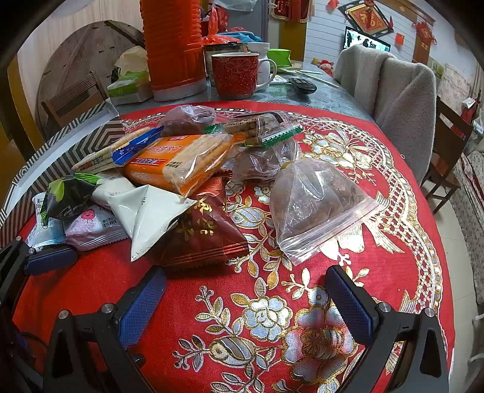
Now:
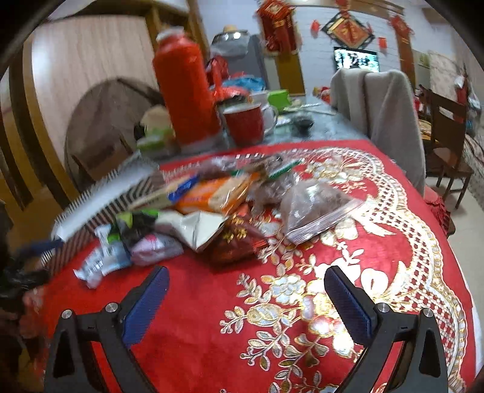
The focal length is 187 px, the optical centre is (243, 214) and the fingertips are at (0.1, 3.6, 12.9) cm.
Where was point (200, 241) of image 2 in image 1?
[141, 237]
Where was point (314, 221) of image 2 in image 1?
[320, 225]
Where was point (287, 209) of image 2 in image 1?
[282, 196]
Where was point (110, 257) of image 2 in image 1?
[46, 232]
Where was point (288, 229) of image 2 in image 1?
[282, 232]
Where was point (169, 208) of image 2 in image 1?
[117, 172]
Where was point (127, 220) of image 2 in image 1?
[58, 190]
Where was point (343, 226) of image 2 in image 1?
[348, 231]
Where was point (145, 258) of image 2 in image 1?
[79, 243]
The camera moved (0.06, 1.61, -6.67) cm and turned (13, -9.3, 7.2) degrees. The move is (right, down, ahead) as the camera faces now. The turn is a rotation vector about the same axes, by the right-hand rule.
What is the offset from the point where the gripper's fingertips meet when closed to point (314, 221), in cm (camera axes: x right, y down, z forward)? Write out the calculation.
Match in image 1: (320, 225)
Lens distortion: small
Without the rotation = (320, 225) rotated by (-13, 9.3, -7.2) degrees = (366, 259)
Disparity in x = 366 - 314 = 52 px
Pixels from centre = 366 - 243 = 123 px
Depth = (focal length * move right - pixels from centre * move ahead) / disparity = (187 * 0.06 - 123 * (-6.67)) / 52 = (11.22 - (-820.41)) / 52 = 831.63 / 52 = 16.0 cm
Right of the camera ~ 6.4 cm
Down from the camera ~ 0.6 cm
Offset = (right, down, depth) - fingertips = (6.4, 0.6, 16.0) - (0.1, 3.6, 12.9) = (6.3, -3.0, 3.1) cm
Between the fingers? no
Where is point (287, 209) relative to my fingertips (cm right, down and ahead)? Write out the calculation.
Match in image 1: (282, 196)
Lens distortion: small
Without the rotation = (282, 196) rotated by (-13, 9.3, -7.2) degrees = (315, 232)
Disparity in x = 315 - 287 = 28 px
Pixels from centre = 315 - 243 = 72 px
Depth = (focal length * move right - pixels from centre * move ahead) / disparity = (187 * 0.06 - 72 * (-6.67)) / 28 = (11.22 - (-480.24)) / 28 = 491.46 / 28 = 17.6 cm
Right of the camera = (x - centre x) * depth / focal length = (287 - 243) * 17.6 / 187 = 4.1 cm
Down from the camera = (y - centre y) * depth / focal length = (209 - 214) * 17.6 / 187 = -0.5 cm
Offset = (right, down, depth) - fingertips = (4.1, -0.5, 17.6) - (0.1, 3.6, 12.9) = (4.0, -4.1, 4.7) cm
Between the fingers? no
